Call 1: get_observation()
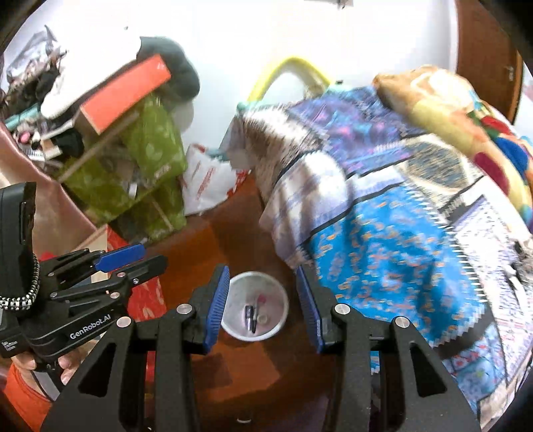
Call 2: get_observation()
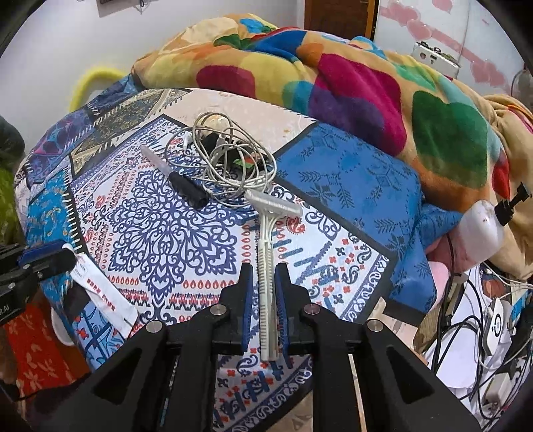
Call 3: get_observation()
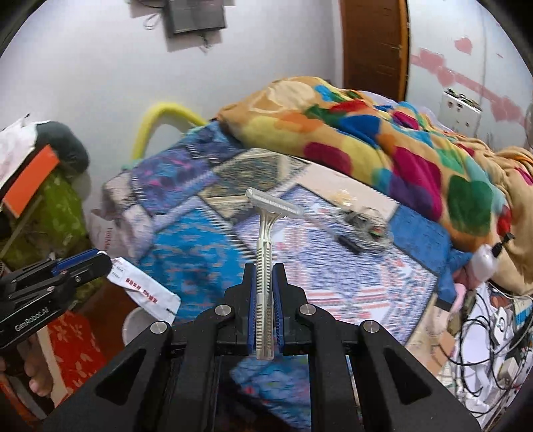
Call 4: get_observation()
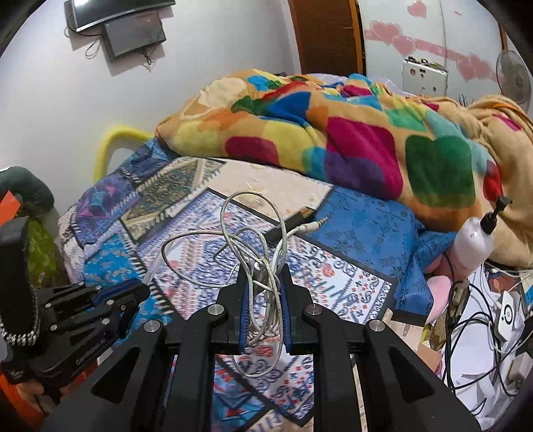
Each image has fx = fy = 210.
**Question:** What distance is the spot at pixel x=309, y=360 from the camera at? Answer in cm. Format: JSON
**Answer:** {"answer_cm": 15.2}

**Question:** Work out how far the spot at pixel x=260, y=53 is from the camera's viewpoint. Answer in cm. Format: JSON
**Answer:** {"answer_cm": 164.1}

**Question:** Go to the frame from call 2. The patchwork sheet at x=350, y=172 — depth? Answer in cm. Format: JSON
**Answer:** {"answer_cm": 16.9}

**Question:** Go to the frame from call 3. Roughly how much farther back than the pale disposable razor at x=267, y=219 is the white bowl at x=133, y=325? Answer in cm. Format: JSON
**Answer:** {"answer_cm": 37.8}

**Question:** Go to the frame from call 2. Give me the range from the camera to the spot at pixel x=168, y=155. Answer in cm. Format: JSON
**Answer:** {"answer_cm": 19.5}

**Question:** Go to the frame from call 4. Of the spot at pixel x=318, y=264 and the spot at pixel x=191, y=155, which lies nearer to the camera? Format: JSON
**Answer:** {"answer": "spot at pixel x=318, y=264"}

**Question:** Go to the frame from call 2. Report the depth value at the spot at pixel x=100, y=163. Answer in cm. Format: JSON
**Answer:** {"answer_cm": 20.7}

